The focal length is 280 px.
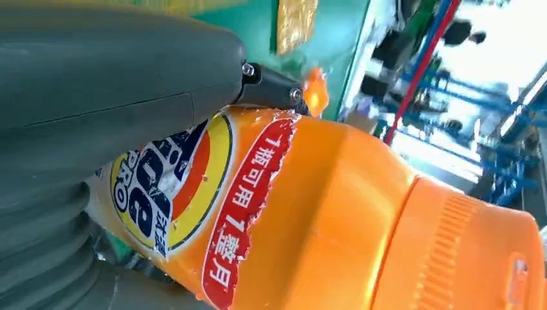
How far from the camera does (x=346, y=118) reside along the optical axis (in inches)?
42.06

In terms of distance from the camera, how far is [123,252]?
37.2 cm
